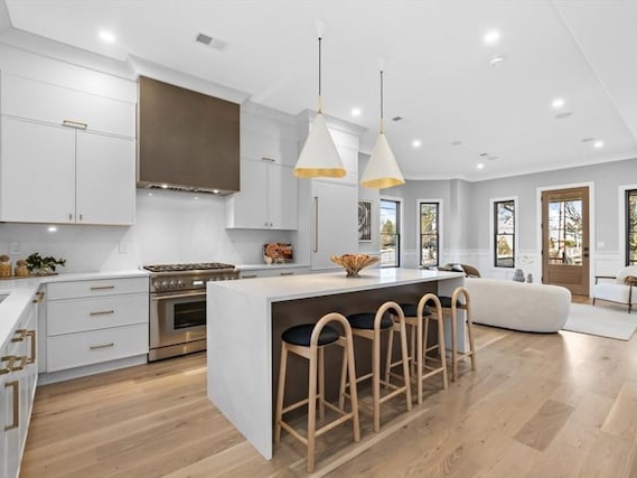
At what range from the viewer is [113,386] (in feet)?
9.64

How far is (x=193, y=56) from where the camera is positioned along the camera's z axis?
3.32m

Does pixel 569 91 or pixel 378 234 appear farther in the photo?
pixel 378 234

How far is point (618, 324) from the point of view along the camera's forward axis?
4.57 meters

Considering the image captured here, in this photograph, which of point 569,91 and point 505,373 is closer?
point 505,373

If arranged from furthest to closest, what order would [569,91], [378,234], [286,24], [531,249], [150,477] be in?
[531,249] → [378,234] → [569,91] → [286,24] → [150,477]

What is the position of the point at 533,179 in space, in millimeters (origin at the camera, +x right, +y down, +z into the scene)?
(4833, -1330, 7596)

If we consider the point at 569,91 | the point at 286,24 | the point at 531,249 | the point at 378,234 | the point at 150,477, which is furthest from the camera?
the point at 531,249

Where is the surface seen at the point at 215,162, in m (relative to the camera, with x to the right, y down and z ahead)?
(-1.15, -0.86, 3.97)

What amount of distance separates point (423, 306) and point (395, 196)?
5.78 metres

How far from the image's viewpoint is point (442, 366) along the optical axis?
107 inches

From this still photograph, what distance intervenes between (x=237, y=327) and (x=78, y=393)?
5.44ft

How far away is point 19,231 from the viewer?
331 cm

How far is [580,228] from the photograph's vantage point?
6918mm

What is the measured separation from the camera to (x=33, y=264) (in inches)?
128

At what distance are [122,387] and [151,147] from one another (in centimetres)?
223

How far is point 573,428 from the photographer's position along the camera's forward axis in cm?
213

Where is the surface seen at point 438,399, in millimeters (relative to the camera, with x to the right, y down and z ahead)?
(901, 1197, 2565)

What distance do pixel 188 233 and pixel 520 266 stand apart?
7.17 meters

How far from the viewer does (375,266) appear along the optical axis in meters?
6.60

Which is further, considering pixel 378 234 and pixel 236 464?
pixel 378 234

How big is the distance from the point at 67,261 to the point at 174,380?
5.33ft

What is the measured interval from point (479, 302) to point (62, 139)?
5.02 meters
